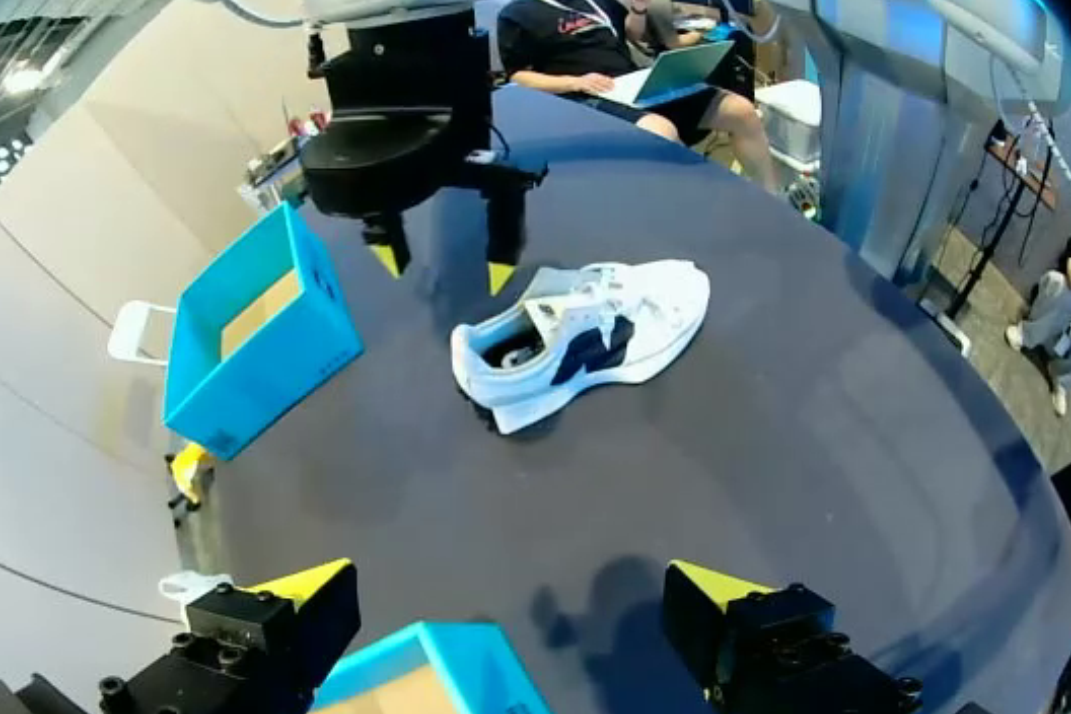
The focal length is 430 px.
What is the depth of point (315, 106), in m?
1.75
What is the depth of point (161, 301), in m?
1.94
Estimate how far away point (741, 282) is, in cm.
45.9
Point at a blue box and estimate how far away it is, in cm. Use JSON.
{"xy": [222, 400], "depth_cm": 50.2}
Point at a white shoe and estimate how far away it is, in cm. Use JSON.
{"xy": [601, 323], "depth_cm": 39.2}
